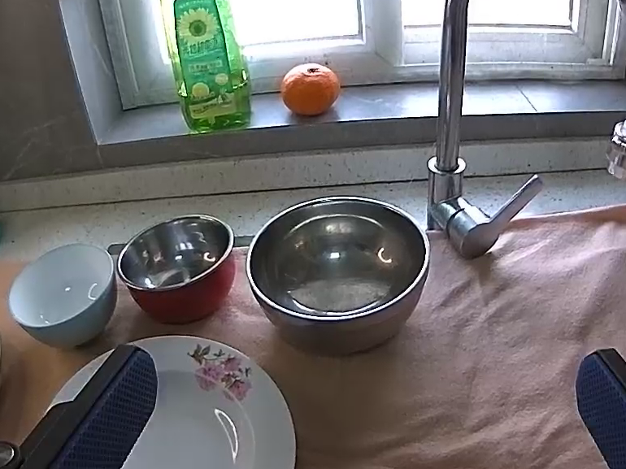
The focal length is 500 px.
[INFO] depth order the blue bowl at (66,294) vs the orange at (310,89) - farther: The orange
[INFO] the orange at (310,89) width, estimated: 7.5 cm
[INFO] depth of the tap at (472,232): 46.1 cm
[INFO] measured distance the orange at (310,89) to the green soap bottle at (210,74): 12.5 cm
